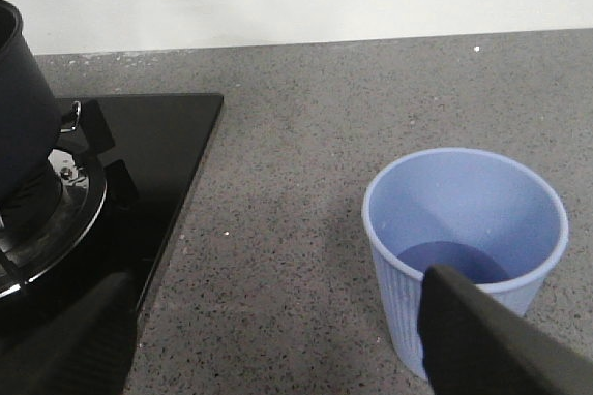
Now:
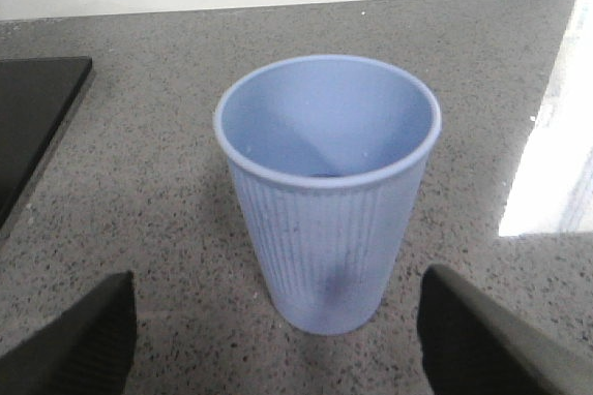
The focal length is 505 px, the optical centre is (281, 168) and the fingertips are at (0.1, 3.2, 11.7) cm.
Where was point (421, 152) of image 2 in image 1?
[548, 266]
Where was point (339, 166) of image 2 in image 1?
[462, 238]
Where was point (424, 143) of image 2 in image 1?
[551, 256]
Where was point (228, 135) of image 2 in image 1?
[371, 217]
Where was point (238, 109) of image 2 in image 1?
[382, 192]
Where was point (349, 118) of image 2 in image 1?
[476, 201]
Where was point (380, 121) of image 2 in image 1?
[505, 209]
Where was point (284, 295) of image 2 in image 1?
[407, 349]
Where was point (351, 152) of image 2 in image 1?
[475, 229]
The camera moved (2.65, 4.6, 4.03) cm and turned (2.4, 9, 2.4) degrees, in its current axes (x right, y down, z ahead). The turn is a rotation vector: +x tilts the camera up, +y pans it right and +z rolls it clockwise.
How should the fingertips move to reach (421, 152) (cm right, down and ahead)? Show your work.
Same point in image 1: (548, 266)
Lens distortion: small
Without the rotation = (548, 266) rotated by (-2.4, -9, -2.4) degrees = (459, 272)
Shift in y = 272 - 152 = 120 px
Pixels from centre = 272 - 168 = 104 px
Depth = (focal length × move down - pixels from centre × move ahead) / shift = (505 × 4.6 - 104 × 4.03) / 120 = (2323 - 419.12) / 120 = 1903.88 / 120 = 15.9 cm
Right of the camera = (x - centre x) × depth / focal length = (421 - 281) × 15.9 / 505 = 4.4 cm
Down from the camera = (y - centre y) × depth / focal length = (152 - 168) × 15.9 / 505 = -0.5 cm
Offset = (right, down, depth) - fingertips = (4.4, -0.5, 15.9) - (0.1, 3.2, 11.7) = (4.3, -3.7, 4.2) cm
Would the fingertips close on that exact spot? no
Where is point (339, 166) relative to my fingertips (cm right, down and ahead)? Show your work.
Same point in image 1: (462, 238)
Lens distortion: small
Without the rotation = (462, 238) rotated by (-2.4, -9, -2.4) degrees = (380, 251)
Shift in y = 251 - 166 = 85 px
Pixels from centre = 251 - 168 = 83 px
Depth = (focal length × move down - pixels from centre × move ahead) / shift = (505 × 4.6 - 83 × 4.03) / 85 = (2323 - 334.49) / 85 = 1988.51 / 85 = 23.4 cm
Right of the camera = (x - centre x) × depth / focal length = (339 - 281) × 23.4 / 505 = 2.7 cm
Down from the camera = (y - centre y) × depth / focal length = (166 - 168) × 23.4 / 505 = -0.1 cm
Offset = (right, down, depth) - fingertips = (2.7, -0.1, 23.4) - (0.1, 3.2, 11.7) = (2.6, -3.3, 11.7) cm
Would the fingertips close on that exact spot? no
